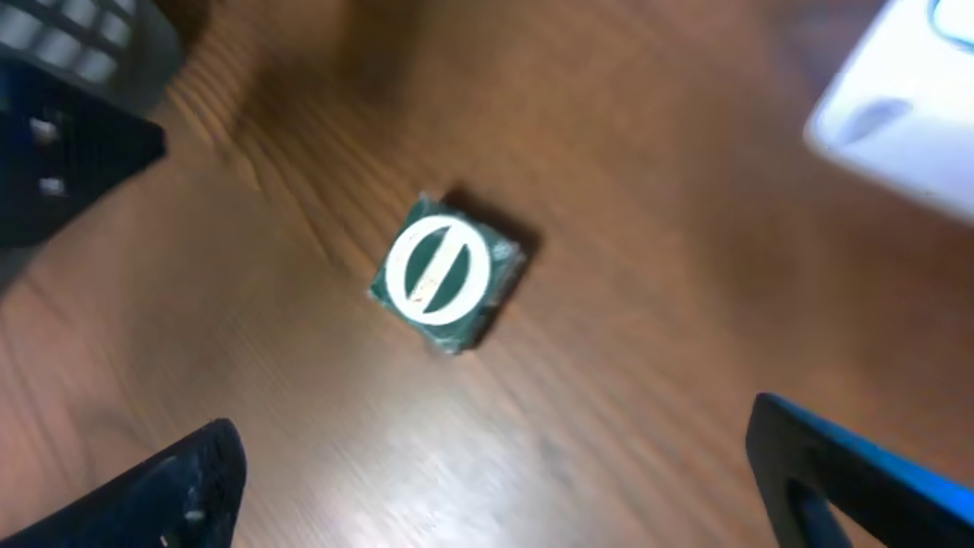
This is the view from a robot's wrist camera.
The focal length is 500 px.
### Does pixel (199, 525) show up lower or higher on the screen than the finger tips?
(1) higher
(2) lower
(2) lower

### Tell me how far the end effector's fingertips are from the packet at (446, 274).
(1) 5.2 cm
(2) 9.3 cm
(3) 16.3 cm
(3) 16.3 cm

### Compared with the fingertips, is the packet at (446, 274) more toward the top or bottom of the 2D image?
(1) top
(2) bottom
(1) top

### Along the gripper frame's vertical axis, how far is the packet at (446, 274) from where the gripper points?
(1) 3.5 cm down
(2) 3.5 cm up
(1) 3.5 cm down

